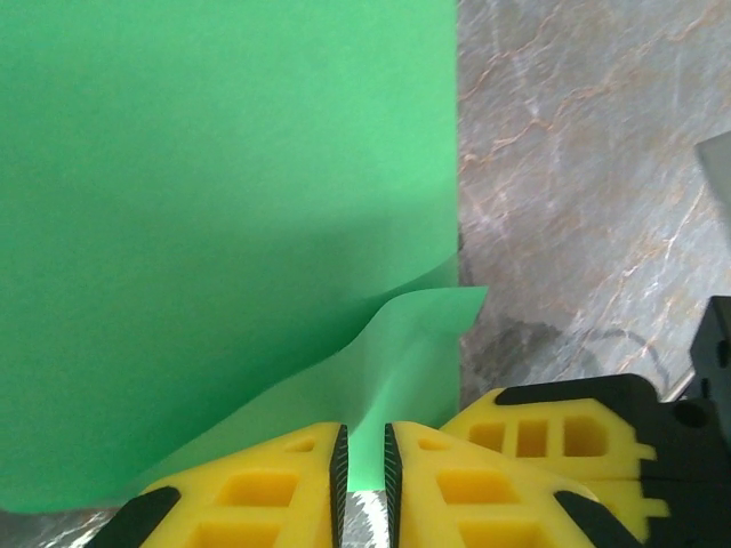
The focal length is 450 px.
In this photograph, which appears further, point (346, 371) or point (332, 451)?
point (346, 371)

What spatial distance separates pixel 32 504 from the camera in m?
0.068

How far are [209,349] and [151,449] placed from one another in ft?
0.065

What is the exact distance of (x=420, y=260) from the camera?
104mm

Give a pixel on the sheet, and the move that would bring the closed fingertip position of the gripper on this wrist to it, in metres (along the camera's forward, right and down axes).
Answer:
(230, 206), offset (-0.022, -0.022, -0.046)

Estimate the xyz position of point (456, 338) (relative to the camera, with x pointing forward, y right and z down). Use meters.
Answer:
(0.125, 0.027, 0.018)

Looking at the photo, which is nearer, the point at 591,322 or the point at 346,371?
the point at 346,371

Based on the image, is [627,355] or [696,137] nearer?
[696,137]

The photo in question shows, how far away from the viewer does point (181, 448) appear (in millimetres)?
81

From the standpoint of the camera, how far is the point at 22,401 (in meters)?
0.062

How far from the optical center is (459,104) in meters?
0.096

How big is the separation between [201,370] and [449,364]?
7.3 centimetres

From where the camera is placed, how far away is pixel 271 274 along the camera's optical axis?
80 millimetres

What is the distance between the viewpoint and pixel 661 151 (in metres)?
0.171

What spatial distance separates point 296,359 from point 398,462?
0.092 ft

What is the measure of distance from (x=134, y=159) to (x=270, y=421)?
0.056 m

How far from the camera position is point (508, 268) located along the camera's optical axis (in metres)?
0.130

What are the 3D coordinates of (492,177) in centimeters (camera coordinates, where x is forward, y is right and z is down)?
(11.1, 3.3, -2.4)
